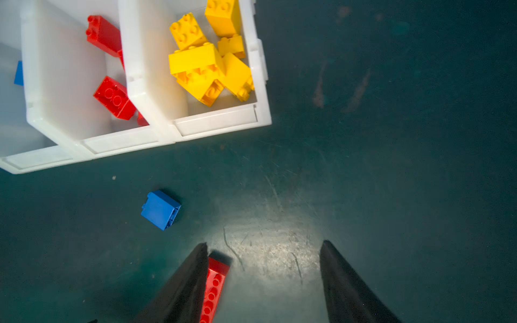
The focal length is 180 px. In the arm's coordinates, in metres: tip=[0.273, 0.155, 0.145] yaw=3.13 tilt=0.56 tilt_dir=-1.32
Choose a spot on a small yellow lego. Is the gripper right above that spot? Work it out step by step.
Small yellow lego: pixel (187, 32)
Spot straight below the gripper: (274, 202)
Offset right in the image ≈ -0.094 m
Offset up in the image ≈ 0.186 m
Image right, in the arm's axes = (cos(yaw), sin(yaw)) = (cos(3.13), sin(3.13)) = (-1.000, 0.012)
Image up, in the arm's axes = (-sin(yaw), cos(yaw)) = (-0.012, -1.000)
Move = offset right · image right + offset up · image up = -0.094 · (-1.000, 0.012) + 0.186 · (-0.012, -1.000) = (0.092, -0.187) m
Target = tip + move = (0.273, 0.155) + (0.092, -0.187) = (0.365, -0.032) m
Distance to move = √(0.092² + (-0.187)²) = 0.208 m
Lined up (within 0.02 m)? 0.208 ≥ 0.02, so no
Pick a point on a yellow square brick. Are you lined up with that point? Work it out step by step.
Yellow square brick: pixel (229, 45)
Spot straight below the gripper: (274, 202)
Offset right in the image ≈ -0.053 m
Offset up in the image ≈ 0.184 m
Image right, in the arm's axes = (cos(yaw), sin(yaw)) = (cos(3.13), sin(3.13)) = (-1.000, 0.012)
Image up, in the arm's axes = (-sin(yaw), cos(yaw)) = (-0.012, -1.000)
Move = offset right · image right + offset up · image up = -0.053 · (-1.000, 0.012) + 0.184 · (-0.012, -1.000) = (0.051, -0.185) m
Target = tip + move = (0.273, 0.155) + (0.051, -0.185) = (0.324, -0.030) m
Distance to move = √(0.051² + (-0.185)²) = 0.192 m
Lined up (within 0.02 m)? 0.192 ≥ 0.02, so no
